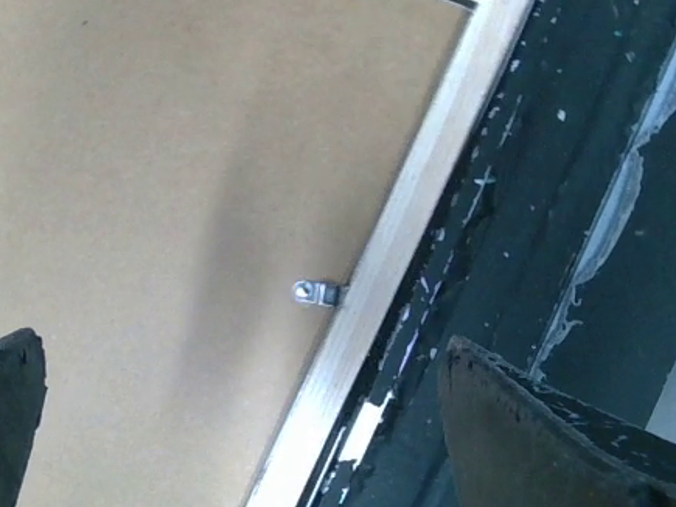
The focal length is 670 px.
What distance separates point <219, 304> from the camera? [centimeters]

28.6

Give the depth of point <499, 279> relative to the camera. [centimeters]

30.4

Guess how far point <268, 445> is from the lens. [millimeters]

288

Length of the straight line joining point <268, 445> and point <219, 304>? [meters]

0.065

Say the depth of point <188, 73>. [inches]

11.1

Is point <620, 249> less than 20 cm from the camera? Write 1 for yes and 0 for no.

0

